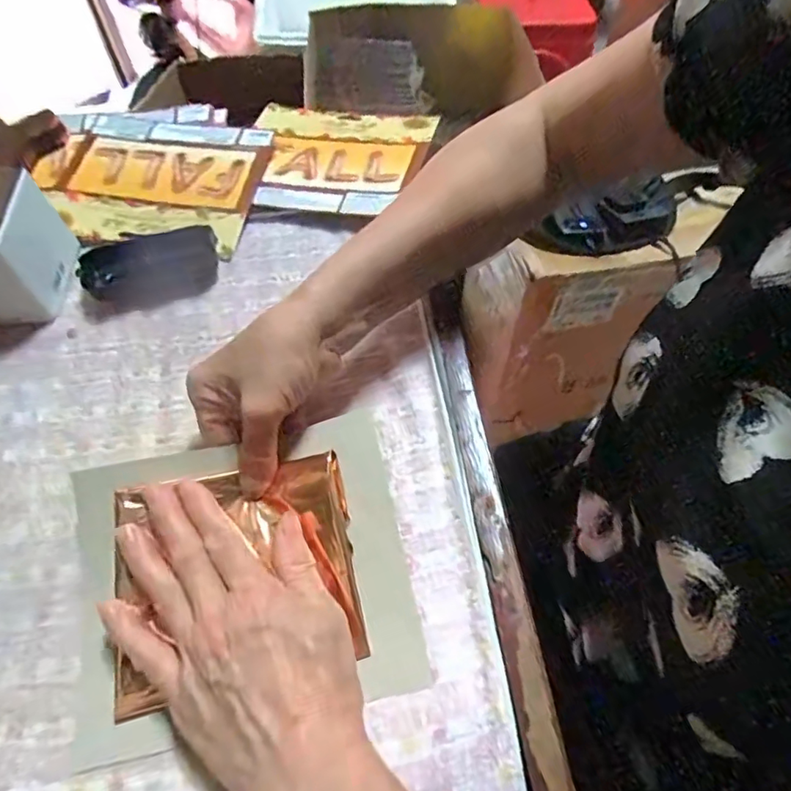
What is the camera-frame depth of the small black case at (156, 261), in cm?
43.4
